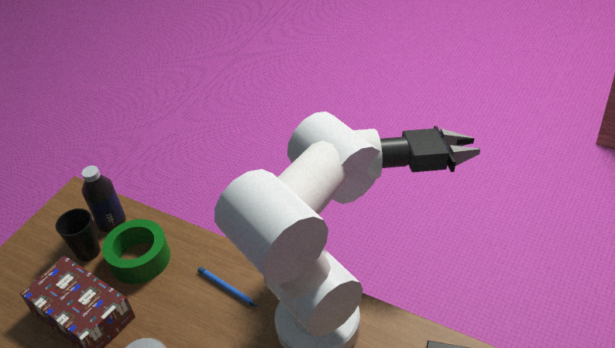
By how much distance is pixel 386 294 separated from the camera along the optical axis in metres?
2.02

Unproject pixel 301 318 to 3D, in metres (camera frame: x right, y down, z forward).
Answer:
(-0.009, 0.213, 1.052)

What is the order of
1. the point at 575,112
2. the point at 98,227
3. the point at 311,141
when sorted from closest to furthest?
the point at 311,141 → the point at 98,227 → the point at 575,112

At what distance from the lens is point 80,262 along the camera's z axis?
1.33m

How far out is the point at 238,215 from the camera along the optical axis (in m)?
0.92

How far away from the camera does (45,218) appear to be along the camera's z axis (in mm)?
1414

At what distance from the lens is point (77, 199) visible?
1.44m

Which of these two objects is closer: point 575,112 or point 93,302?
point 93,302

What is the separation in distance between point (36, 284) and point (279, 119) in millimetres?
1472

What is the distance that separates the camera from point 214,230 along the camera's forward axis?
224.7 cm

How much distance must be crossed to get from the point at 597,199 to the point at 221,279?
141.3 centimetres

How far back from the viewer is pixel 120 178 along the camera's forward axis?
245.2 cm

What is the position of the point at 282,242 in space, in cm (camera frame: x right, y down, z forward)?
(-3.1, 8.6, 88.8)

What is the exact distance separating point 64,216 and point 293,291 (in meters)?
0.51

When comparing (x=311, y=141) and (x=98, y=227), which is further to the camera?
(x=98, y=227)

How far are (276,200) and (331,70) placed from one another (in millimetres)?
1916

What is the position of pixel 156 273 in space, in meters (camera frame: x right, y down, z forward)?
(-0.272, 0.180, 1.283)

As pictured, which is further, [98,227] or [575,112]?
[575,112]

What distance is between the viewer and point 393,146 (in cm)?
114.5

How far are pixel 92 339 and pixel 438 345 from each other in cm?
55.7

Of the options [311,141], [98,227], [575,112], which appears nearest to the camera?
[311,141]

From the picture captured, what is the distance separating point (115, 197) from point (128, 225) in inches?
2.55

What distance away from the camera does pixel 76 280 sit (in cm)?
121.9
